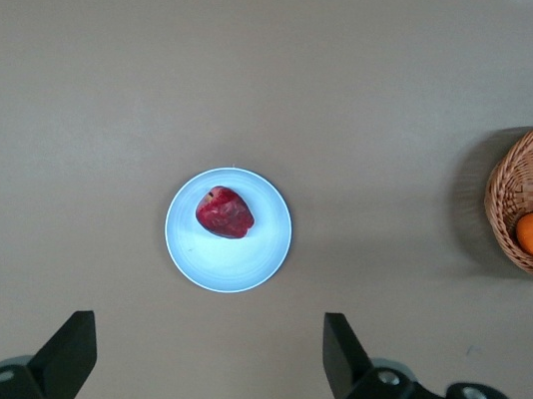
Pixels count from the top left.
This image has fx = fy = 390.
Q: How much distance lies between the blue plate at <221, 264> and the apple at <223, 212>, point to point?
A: 114 mm
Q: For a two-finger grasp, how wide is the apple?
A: 85 mm
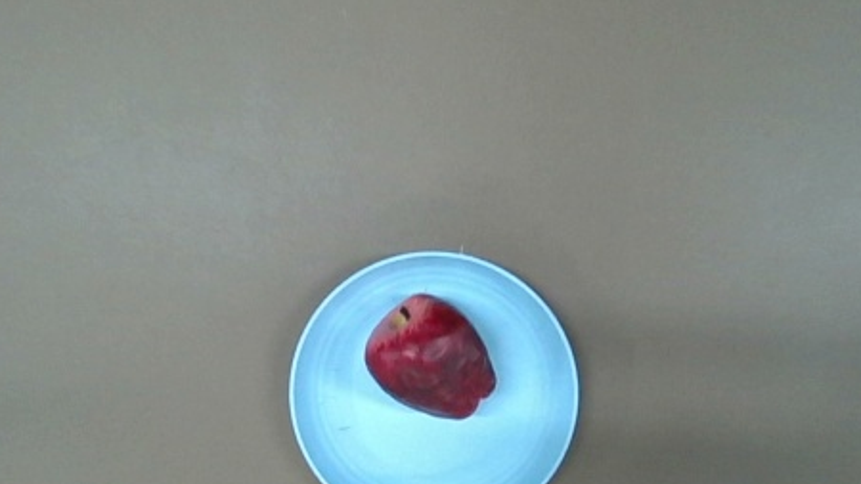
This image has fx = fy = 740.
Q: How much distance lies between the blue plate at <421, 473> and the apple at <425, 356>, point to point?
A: 123 mm
